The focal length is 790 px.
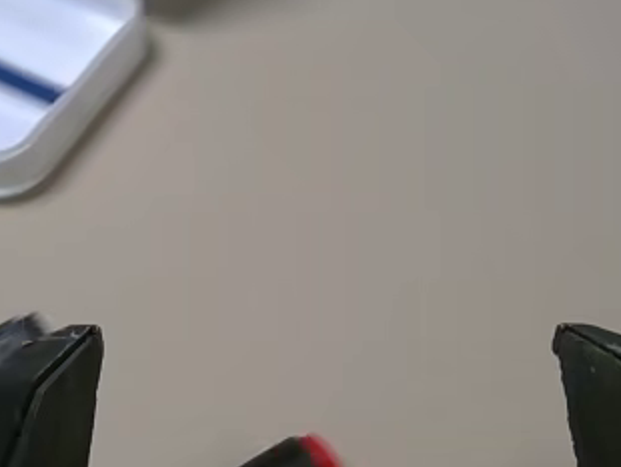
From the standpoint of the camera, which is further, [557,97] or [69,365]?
[557,97]

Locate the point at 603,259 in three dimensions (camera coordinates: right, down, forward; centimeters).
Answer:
(8.8, 0.8, 24.2)

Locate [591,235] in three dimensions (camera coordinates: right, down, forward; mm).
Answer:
(86, 1, 246)

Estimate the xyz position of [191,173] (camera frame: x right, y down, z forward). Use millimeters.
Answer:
(-36, -18, 240)

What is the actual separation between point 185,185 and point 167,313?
0.144ft

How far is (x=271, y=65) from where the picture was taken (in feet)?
0.888

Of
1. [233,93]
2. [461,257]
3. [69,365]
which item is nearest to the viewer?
[69,365]

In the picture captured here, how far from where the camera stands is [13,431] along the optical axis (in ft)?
0.284

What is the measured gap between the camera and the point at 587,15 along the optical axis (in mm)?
307

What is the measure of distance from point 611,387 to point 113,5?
21.5 centimetres

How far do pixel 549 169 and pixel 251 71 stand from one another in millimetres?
102

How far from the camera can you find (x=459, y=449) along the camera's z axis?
0.658 ft

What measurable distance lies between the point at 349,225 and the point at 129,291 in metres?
0.068

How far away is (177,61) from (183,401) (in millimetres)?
122

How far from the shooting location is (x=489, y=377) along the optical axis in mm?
213

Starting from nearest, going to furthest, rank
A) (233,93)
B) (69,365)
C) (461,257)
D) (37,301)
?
1. (69,365)
2. (37,301)
3. (461,257)
4. (233,93)

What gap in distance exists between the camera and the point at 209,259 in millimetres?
223

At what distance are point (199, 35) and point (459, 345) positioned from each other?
0.454 ft

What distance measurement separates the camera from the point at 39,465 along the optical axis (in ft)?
0.295

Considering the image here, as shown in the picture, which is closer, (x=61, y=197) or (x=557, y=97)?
(x=61, y=197)

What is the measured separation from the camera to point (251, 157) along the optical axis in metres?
0.246

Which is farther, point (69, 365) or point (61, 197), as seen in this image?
point (61, 197)

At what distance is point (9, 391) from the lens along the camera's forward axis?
0.093 metres
